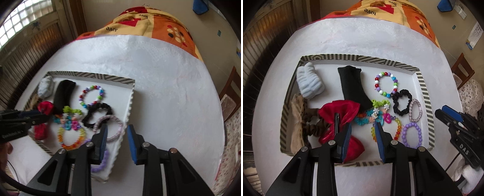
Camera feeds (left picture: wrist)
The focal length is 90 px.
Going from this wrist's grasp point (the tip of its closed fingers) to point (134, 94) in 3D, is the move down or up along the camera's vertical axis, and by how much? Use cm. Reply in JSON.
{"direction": "up", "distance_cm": 5.8}

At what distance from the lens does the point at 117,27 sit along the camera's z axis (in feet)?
1.048

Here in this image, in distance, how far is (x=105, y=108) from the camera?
0.717 ft

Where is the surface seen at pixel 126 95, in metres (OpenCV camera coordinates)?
(0.025, -0.020, 0.235)

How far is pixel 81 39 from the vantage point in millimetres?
346

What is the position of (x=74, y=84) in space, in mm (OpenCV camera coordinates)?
(-125, -55, 254)

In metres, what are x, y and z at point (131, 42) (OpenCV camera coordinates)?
(0.055, -0.222, 0.284)

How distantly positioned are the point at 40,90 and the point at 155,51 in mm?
407

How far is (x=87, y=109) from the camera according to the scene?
22.0 centimetres

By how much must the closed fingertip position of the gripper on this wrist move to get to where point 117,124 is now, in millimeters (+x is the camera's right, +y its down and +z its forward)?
(2, 10, 70)

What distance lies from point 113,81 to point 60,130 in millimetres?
186

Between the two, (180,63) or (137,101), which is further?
(180,63)

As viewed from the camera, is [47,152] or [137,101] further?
[137,101]

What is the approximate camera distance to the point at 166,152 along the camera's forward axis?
2.64 inches

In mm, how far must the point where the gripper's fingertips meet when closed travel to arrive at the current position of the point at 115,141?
66

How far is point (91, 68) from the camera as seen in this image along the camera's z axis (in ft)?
0.997

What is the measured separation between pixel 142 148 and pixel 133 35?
0.370 m

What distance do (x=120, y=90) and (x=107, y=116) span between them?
0.278 ft

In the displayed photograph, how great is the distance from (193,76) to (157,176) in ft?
1.147

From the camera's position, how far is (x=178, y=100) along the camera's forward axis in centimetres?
22.1

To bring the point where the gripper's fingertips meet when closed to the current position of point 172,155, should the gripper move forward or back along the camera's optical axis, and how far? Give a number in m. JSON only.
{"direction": "back", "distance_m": 0.071}

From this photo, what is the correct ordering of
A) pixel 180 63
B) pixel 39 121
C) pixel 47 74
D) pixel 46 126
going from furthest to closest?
pixel 47 74
pixel 180 63
pixel 46 126
pixel 39 121

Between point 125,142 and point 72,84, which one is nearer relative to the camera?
point 125,142

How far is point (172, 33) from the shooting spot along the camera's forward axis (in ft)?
0.891

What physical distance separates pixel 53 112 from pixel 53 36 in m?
0.584

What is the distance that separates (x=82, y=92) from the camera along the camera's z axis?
0.790ft

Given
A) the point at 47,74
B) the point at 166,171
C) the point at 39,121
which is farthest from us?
the point at 47,74
